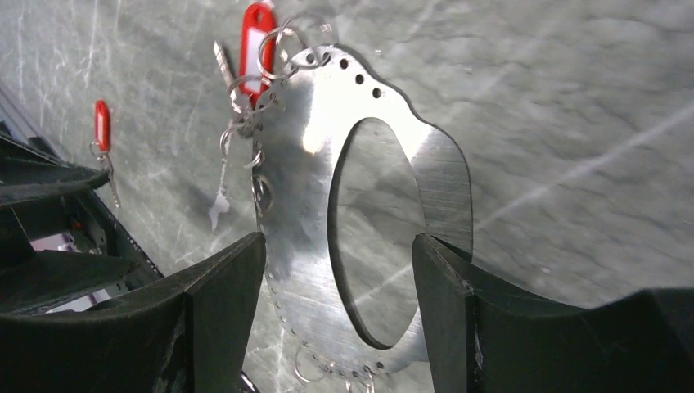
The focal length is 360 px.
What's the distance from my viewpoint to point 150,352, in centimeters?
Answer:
6.4 centimeters
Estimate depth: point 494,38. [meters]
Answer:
0.116 meters
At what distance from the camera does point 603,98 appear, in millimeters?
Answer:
104 millimeters
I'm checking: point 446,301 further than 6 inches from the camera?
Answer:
nope
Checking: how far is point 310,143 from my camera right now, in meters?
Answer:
0.172 meters
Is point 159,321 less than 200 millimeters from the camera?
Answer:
yep
